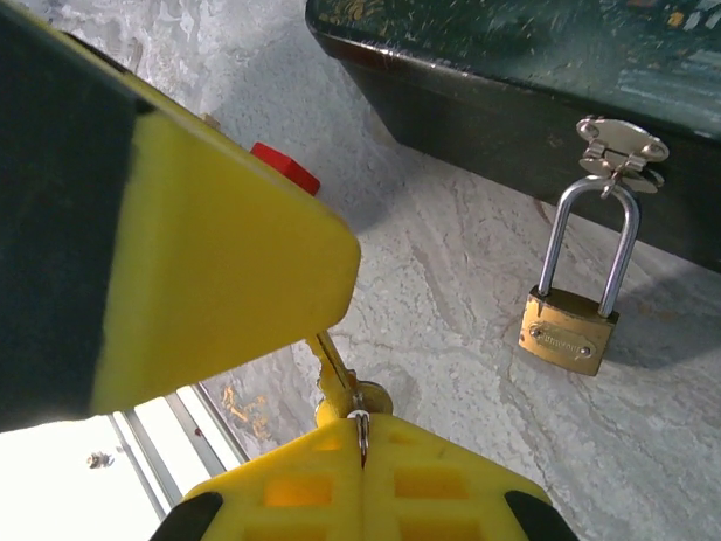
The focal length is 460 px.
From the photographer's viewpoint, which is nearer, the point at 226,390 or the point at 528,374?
the point at 528,374

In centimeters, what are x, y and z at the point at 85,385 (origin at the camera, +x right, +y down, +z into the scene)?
(-2.7, 1.1, 4.4)

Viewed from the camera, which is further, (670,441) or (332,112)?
(332,112)

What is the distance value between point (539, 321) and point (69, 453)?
28.1cm

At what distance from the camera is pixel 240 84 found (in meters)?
0.30

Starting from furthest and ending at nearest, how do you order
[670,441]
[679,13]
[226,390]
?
[226,390], [670,441], [679,13]

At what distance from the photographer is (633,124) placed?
10.9 cm

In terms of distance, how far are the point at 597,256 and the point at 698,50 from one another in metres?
0.09

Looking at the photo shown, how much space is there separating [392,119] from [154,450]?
0.700 feet

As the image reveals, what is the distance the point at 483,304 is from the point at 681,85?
109 mm

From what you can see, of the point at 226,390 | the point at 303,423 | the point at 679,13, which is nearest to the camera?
the point at 679,13

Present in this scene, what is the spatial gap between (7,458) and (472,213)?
13.07 inches

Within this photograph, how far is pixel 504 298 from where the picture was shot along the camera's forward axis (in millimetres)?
192

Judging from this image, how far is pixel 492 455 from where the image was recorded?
17.8 cm

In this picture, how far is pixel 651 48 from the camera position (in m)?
0.11

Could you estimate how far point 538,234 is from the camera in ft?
0.63

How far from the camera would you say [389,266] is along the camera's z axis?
0.22m

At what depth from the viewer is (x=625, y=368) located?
16.7cm

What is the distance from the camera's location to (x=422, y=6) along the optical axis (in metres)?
0.14

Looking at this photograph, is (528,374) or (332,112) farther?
(332,112)

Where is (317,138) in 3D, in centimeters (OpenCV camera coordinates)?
(-2.4, -7.5, 25.8)

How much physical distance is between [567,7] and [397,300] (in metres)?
0.13

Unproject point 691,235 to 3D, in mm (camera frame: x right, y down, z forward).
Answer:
(108, -11, 147)
